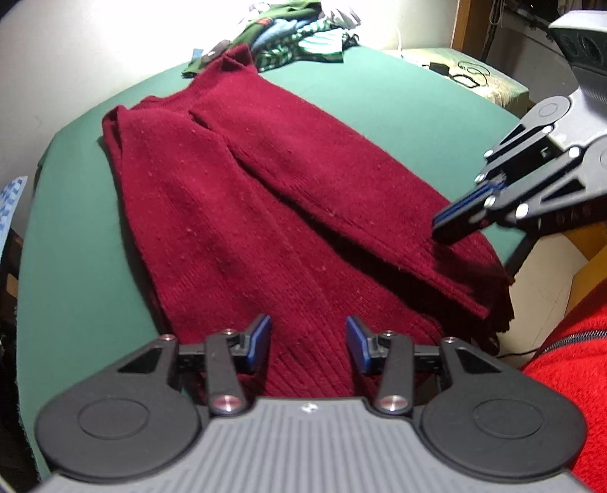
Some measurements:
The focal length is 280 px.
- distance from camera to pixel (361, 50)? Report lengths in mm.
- 524 mm
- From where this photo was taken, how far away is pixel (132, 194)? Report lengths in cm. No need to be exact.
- 23 cm
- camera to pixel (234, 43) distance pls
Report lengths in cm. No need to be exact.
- 40 cm
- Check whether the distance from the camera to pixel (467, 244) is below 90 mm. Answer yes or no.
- no
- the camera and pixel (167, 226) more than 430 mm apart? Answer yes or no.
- no
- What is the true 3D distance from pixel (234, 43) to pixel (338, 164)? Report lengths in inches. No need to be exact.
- 15 in
